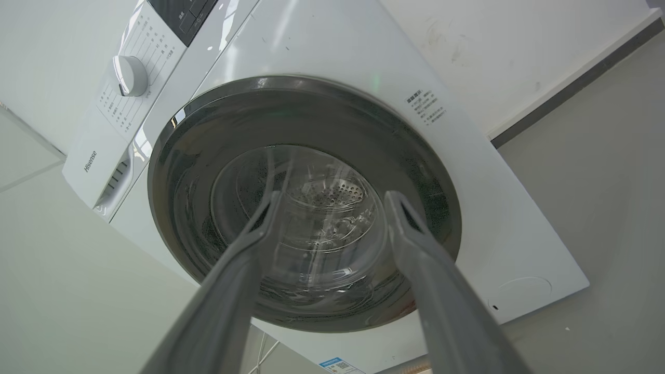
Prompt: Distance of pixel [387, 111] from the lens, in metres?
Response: Around 0.302m.

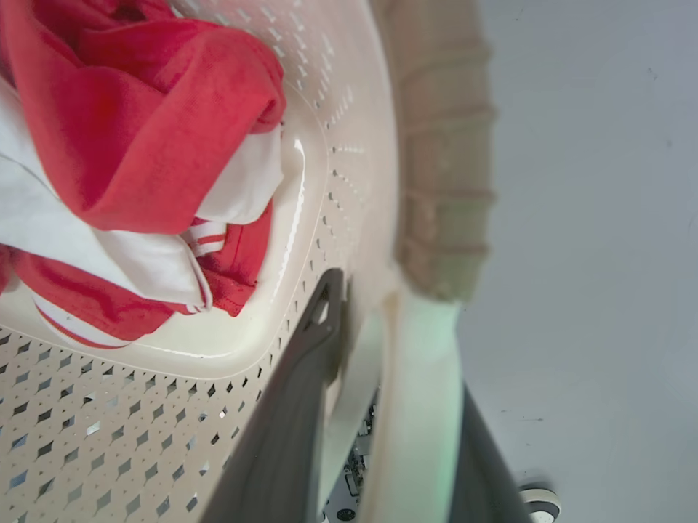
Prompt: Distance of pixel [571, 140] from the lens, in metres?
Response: Around 0.444m.

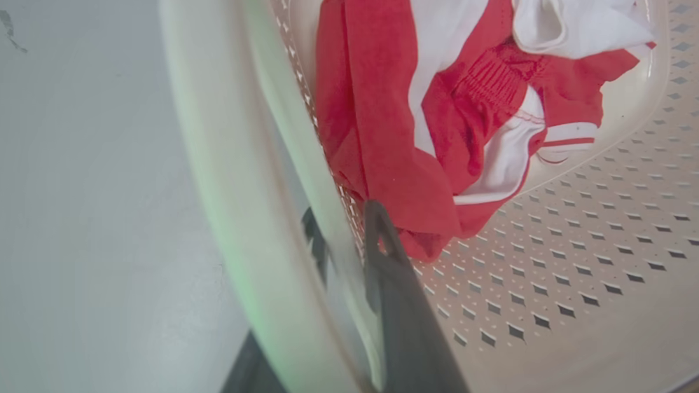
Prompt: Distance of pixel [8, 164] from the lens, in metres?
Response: Around 0.324m.

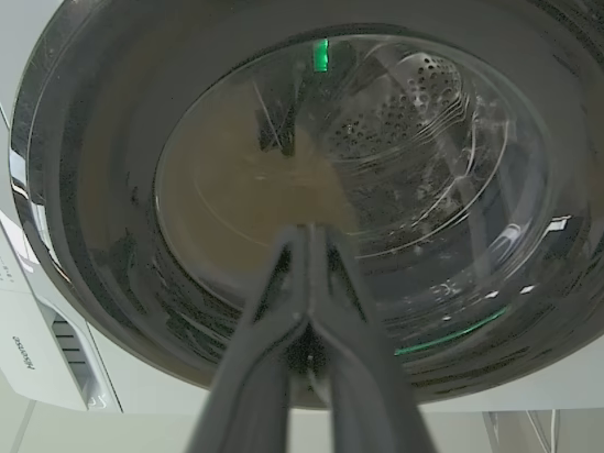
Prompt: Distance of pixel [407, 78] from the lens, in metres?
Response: Around 0.391m.

